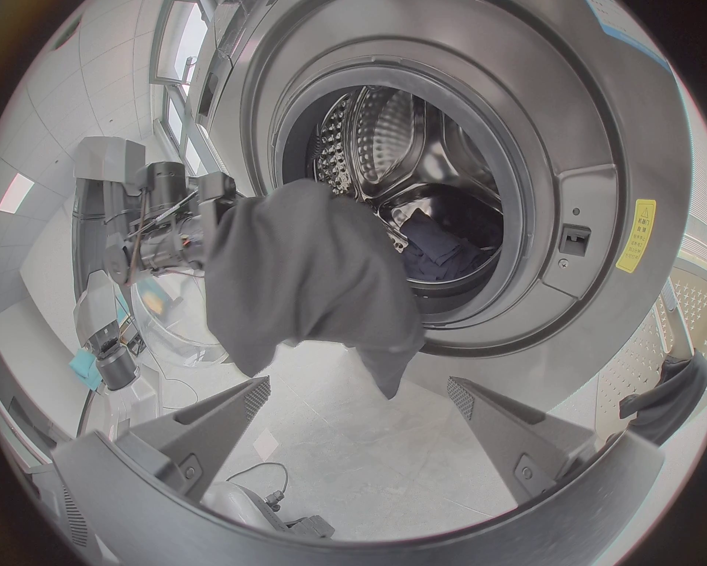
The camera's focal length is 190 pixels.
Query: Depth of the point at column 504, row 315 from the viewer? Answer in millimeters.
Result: 169 millimeters
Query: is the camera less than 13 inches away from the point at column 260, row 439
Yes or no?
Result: no
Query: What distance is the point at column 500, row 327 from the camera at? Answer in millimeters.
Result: 181 millimeters
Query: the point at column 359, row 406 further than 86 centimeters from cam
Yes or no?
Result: no
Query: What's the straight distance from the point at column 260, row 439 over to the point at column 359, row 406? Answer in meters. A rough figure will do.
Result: 0.37 meters
